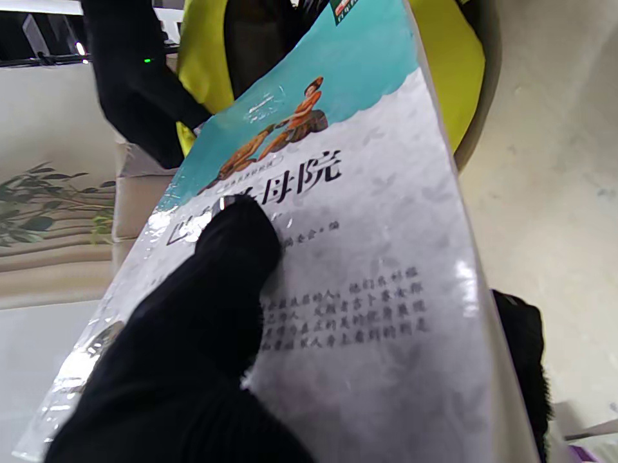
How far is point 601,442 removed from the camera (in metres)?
0.202

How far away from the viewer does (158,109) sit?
0.281m

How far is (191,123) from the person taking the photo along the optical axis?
266mm

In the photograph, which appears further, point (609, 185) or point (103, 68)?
point (103, 68)

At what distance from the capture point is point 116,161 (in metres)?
0.782

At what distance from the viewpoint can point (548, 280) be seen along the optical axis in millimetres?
228

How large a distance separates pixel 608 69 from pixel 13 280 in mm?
806

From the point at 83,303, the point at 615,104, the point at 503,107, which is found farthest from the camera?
the point at 83,303

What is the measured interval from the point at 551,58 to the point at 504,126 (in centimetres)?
4.9

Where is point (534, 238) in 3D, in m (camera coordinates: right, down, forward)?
(0.149, 0.005, 0.233)

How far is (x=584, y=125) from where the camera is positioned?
19.1 centimetres

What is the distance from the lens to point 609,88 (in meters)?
0.175

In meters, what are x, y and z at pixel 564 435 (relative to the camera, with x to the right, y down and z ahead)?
(0.173, 0.138, 0.234)

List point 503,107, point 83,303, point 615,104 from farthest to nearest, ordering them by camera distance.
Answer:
point 83,303
point 503,107
point 615,104

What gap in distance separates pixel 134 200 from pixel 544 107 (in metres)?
0.698

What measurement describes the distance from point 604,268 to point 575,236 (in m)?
0.023

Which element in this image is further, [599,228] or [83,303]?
[83,303]

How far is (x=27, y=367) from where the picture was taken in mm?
518

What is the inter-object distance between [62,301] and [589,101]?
2.378 feet

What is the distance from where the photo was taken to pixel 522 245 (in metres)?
0.245

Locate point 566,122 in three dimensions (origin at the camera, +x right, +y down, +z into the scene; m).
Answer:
(0.145, -0.061, 0.200)

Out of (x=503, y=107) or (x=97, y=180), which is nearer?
(x=503, y=107)

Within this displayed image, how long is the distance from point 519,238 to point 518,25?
0.135 meters
